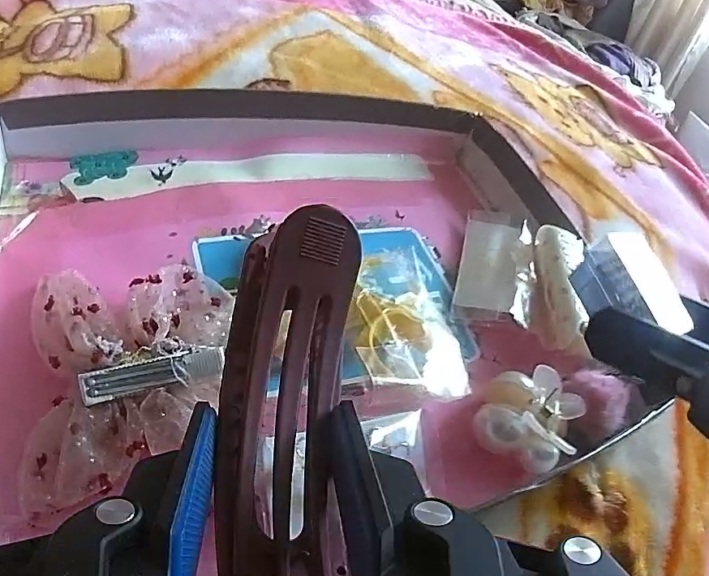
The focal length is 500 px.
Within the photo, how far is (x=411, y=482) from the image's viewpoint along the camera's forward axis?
9.1 centimetres

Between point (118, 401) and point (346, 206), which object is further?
point (346, 206)

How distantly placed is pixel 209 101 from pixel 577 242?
215 mm

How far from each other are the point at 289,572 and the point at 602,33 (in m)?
1.974

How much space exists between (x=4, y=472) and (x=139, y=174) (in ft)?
0.535

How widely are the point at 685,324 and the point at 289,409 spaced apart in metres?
0.142

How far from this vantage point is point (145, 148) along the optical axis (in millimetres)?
248

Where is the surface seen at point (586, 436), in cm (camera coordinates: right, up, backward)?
(10.5, -6.4, -19.8)

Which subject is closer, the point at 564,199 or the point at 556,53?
the point at 564,199

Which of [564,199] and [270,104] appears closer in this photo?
[270,104]

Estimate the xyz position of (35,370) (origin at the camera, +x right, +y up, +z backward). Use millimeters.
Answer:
(-117, -31, -156)

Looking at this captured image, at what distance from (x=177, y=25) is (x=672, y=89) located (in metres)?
1.697

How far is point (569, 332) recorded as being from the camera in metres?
0.219

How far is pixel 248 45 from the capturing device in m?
0.372

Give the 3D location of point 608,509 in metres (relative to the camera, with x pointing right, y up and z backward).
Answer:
(0.128, -0.104, -0.204)

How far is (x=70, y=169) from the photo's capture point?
8.81 inches

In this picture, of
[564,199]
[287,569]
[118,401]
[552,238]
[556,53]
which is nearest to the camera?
[287,569]

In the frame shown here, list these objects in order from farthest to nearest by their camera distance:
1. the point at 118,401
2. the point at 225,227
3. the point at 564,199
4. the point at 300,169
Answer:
the point at 564,199 > the point at 300,169 > the point at 225,227 > the point at 118,401

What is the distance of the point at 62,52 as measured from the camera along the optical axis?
298mm

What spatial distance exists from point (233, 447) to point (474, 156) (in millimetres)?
280

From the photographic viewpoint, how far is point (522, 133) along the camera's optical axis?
0.416 m

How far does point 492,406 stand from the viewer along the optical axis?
0.638ft

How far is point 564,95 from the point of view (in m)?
0.554
